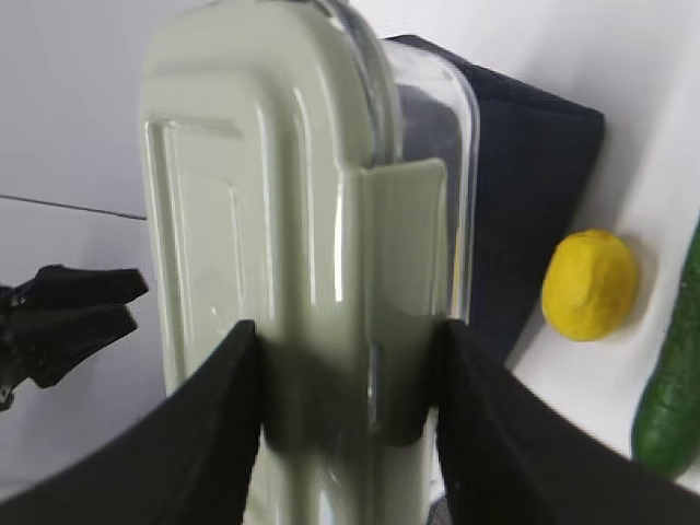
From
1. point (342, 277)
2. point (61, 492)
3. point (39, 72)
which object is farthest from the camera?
point (39, 72)

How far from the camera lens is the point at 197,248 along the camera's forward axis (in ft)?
0.433

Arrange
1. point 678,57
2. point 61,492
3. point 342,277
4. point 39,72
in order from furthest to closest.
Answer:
point 39,72
point 678,57
point 342,277
point 61,492

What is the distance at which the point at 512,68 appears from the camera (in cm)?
43.6

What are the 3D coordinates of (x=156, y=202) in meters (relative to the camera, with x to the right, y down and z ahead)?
(-0.052, -0.011, 0.144)

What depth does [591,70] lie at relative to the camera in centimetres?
36.9

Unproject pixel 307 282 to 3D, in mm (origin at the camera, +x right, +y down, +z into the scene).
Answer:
(-8, 7, 96)

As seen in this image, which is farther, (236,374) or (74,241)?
(74,241)

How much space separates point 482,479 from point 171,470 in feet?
0.146

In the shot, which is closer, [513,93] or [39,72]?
[513,93]

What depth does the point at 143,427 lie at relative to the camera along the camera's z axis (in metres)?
0.077

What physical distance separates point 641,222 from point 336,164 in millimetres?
298

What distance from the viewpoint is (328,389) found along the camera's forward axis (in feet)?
0.316

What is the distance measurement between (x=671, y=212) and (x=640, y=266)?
0.116 feet

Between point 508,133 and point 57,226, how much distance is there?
2.343 feet

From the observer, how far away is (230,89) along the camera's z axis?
0.101 m

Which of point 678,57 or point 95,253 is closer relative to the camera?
point 678,57

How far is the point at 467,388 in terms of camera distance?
0.089 meters

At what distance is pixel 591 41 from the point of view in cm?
37.3

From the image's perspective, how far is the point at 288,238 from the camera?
0.095 m

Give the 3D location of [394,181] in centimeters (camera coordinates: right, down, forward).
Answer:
(0.7, -1.0, 8.9)

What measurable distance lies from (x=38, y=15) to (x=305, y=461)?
0.803m

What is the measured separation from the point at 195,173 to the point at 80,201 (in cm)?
76.9
